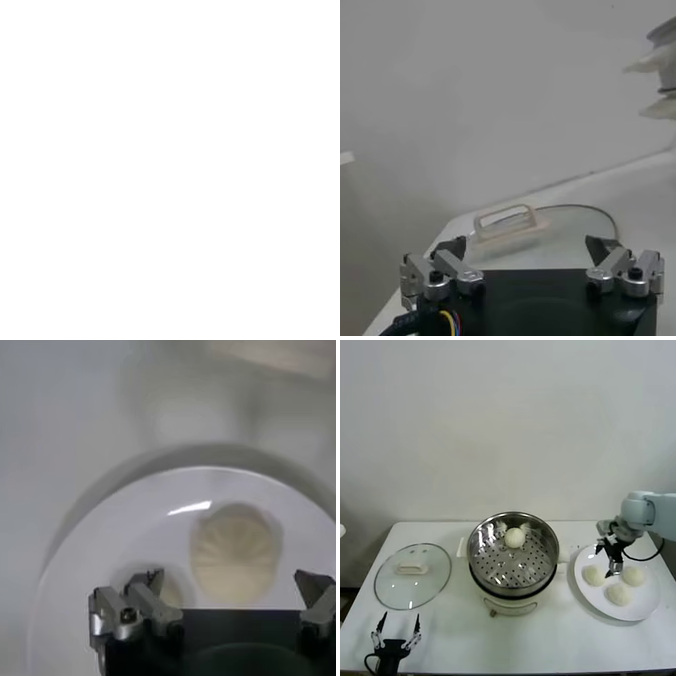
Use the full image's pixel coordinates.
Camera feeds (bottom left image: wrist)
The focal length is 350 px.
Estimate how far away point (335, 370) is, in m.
0.355
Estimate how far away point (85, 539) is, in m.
0.308
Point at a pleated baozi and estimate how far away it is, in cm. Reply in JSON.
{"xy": [235, 552], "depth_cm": 32.5}
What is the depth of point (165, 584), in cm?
33.1
